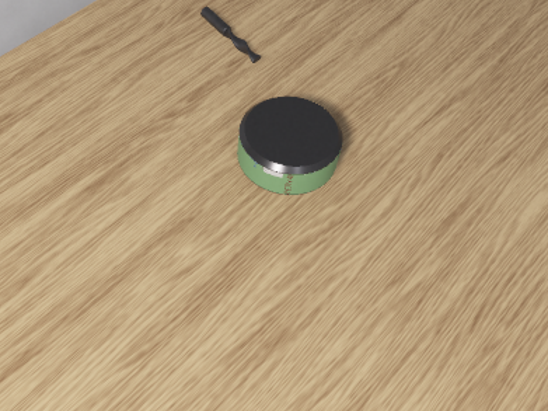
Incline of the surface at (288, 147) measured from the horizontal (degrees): 0°
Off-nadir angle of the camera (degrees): 37°
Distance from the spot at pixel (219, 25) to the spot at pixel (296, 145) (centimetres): 19 cm
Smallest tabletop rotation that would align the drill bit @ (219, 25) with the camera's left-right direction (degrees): 51°
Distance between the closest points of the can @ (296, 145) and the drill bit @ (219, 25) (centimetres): 7 cm
